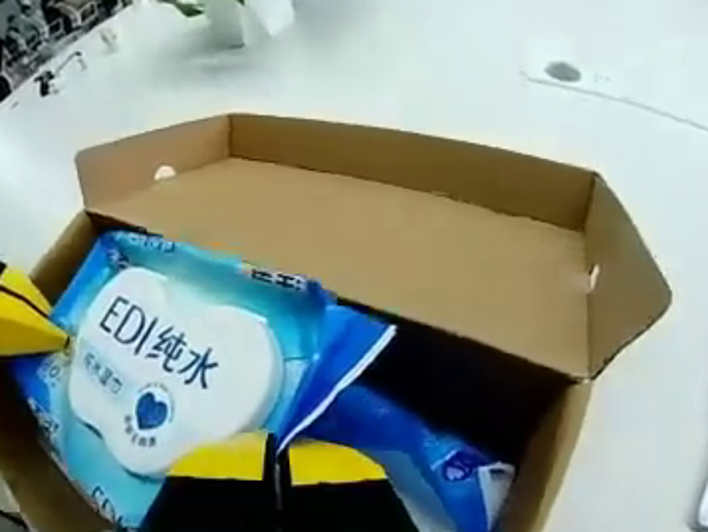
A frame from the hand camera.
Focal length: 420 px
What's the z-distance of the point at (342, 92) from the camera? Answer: around 42.4cm
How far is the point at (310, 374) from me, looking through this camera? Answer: around 12.2cm
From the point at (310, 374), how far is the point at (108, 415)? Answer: around 8.4cm
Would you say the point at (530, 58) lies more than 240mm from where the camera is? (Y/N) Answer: Y
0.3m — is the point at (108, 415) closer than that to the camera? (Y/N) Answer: Y
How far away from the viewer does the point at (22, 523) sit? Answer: around 18.7cm
